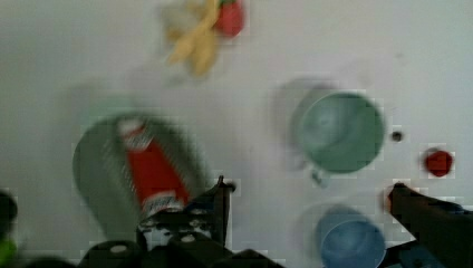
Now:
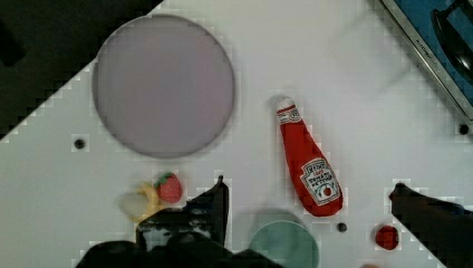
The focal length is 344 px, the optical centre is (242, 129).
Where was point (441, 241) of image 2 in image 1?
on the gripper
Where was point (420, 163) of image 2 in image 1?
out of view
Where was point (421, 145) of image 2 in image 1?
out of view
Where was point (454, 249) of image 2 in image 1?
on the gripper
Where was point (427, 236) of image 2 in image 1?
on the gripper
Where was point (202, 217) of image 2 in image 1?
on the gripper
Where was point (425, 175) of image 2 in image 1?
out of view
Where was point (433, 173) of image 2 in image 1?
out of view
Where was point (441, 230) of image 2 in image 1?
on the gripper
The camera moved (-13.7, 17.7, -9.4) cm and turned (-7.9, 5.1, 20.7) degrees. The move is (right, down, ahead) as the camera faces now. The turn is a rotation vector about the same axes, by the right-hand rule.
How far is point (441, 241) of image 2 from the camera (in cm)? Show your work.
In image 1: it moves with the camera, so can't triangulate
Depth by eye ~ 13.1 cm
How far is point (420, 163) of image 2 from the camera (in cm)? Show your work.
In image 1: out of view, so can't triangulate
Depth by eye ~ 59.7 cm
